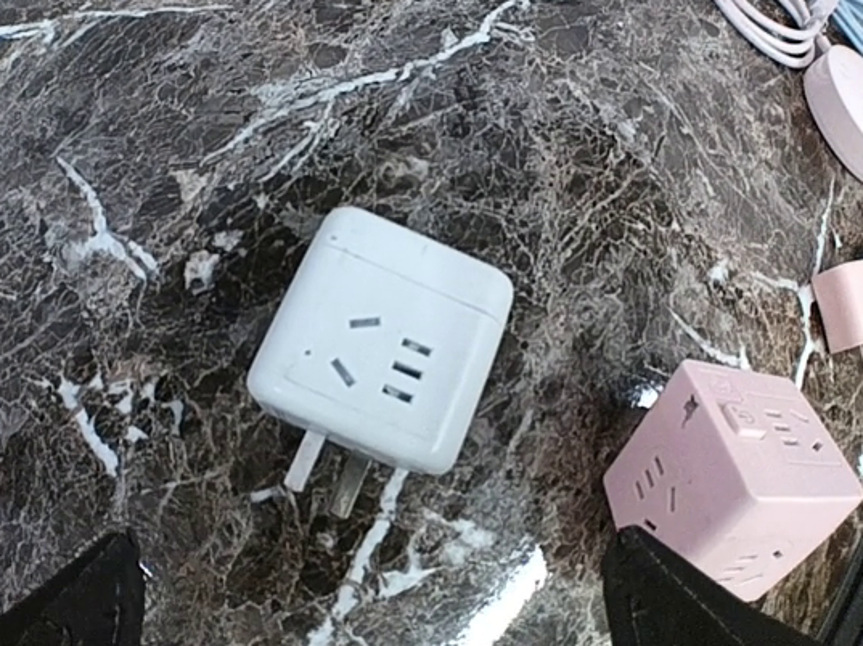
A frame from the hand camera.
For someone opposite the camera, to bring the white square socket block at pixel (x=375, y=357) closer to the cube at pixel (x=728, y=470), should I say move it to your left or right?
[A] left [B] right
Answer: [A]
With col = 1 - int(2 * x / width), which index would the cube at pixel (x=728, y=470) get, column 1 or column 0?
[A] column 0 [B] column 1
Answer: [A]
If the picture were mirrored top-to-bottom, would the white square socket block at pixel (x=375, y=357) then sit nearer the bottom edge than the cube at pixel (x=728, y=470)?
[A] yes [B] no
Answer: [A]
